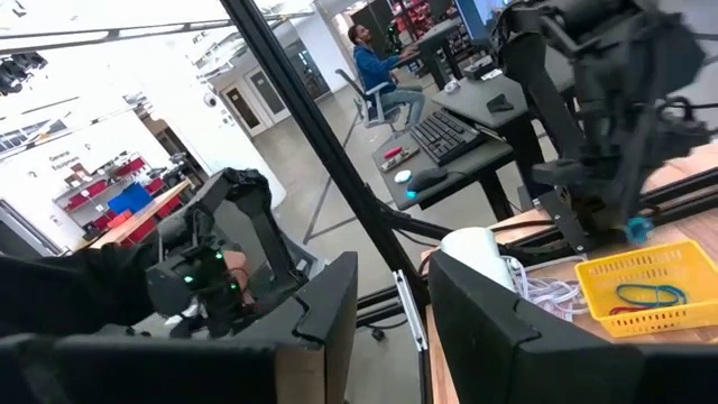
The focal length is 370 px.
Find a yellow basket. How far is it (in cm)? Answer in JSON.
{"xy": [674, 264], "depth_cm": 52.8}
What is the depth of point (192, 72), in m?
4.210
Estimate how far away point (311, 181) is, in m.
4.991
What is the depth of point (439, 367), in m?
0.617
